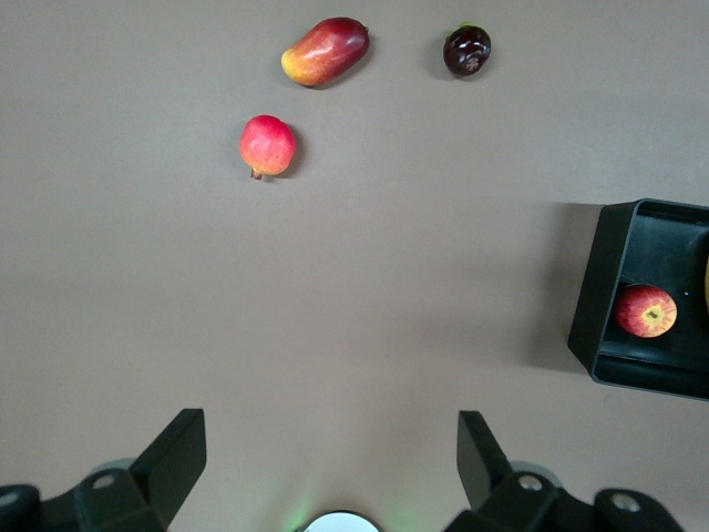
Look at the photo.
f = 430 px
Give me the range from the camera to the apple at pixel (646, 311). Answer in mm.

The depth is 573 mm.

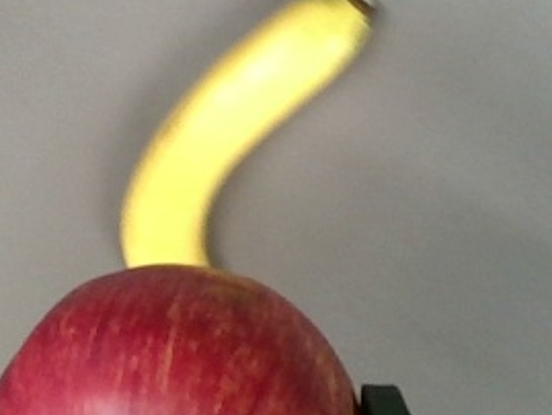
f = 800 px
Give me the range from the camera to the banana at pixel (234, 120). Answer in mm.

The depth is 354 mm.

